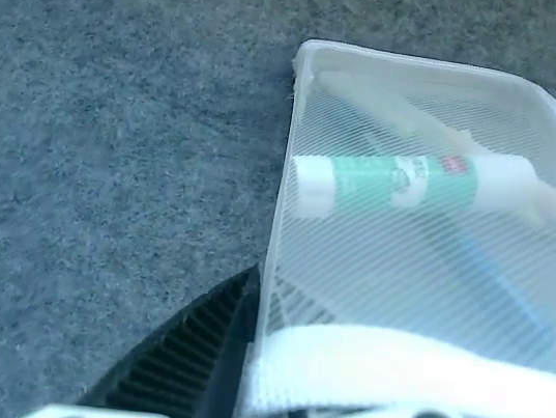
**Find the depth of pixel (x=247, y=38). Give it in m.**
I'd estimate 0.262 m.

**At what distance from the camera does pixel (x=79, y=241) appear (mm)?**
It's about 236 mm away.

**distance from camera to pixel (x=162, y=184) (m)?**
About 0.244 m from the camera.

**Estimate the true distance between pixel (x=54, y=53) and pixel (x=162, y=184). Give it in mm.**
Just about 96 mm.

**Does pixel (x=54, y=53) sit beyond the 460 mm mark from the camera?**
no

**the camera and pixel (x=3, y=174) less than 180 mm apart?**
no

